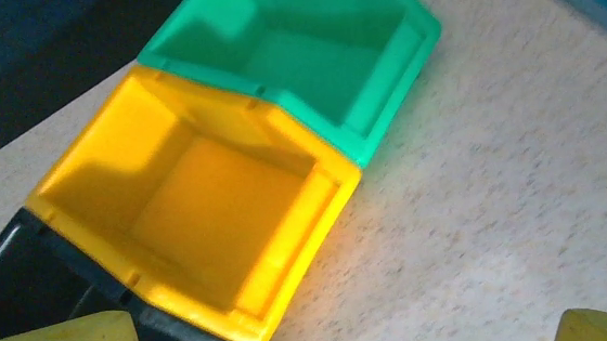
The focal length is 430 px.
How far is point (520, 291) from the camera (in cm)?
22.9
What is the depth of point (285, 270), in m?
0.238
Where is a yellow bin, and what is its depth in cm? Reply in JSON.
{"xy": [193, 189], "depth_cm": 33.4}
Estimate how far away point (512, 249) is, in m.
0.241
